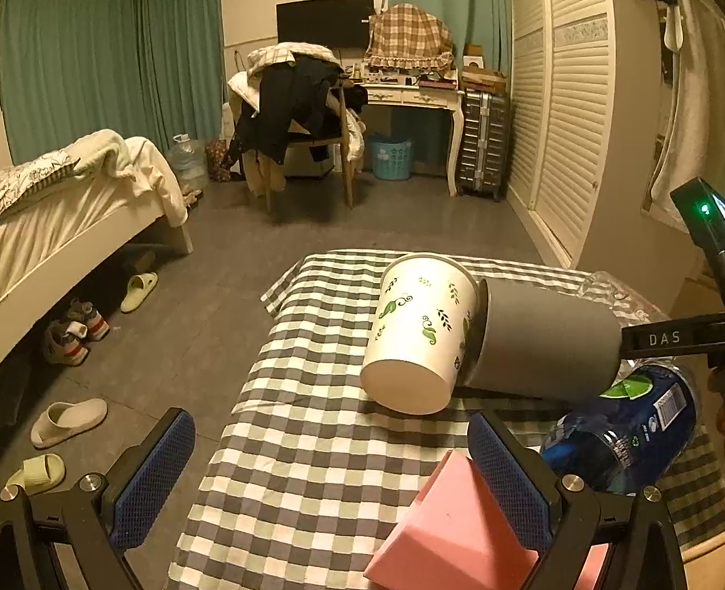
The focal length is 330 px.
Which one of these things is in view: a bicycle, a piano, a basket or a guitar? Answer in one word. basket
Which is closer to the camera if you compare the pink wedge near (457, 543) and pixel (395, 126)? Answer in a sentence. The pink wedge near (457, 543) is closest.
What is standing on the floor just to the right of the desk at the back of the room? a dark ribbed suitcase
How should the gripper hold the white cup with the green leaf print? gently, so it isn't crushed
